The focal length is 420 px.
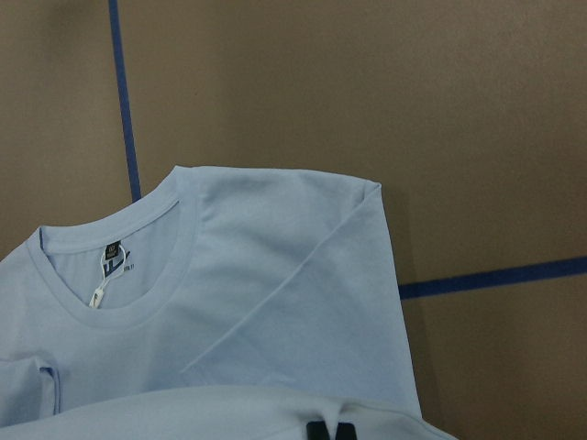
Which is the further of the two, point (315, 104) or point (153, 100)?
point (153, 100)

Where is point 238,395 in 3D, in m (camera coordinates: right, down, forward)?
(-0.028, 0.088, 0.210)

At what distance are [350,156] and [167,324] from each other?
0.20 m

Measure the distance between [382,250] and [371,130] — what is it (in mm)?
87

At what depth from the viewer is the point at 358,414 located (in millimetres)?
196

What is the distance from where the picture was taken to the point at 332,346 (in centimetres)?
30.2

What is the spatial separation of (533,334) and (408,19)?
22.7 cm

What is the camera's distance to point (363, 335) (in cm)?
29.4

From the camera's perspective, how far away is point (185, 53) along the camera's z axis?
0.37m

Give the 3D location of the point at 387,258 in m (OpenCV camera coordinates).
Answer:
(0.063, 0.027, 0.288)

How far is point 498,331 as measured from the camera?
268mm

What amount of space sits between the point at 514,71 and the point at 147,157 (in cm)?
29.4

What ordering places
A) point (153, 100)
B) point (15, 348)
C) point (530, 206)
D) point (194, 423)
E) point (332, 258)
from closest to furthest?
point (194, 423) < point (530, 206) < point (332, 258) < point (153, 100) < point (15, 348)

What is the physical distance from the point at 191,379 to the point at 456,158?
26.2 centimetres

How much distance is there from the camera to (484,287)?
0.894ft

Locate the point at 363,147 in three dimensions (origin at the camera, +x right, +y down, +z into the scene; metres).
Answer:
(0.050, -0.052, 0.307)

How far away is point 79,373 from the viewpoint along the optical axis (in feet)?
1.25

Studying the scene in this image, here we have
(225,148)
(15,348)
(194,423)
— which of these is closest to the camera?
(194,423)

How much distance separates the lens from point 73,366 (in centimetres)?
38.2

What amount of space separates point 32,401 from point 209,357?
19.7cm

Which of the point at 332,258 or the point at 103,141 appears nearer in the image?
the point at 332,258

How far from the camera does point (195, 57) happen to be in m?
0.36

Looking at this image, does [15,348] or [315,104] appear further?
[15,348]
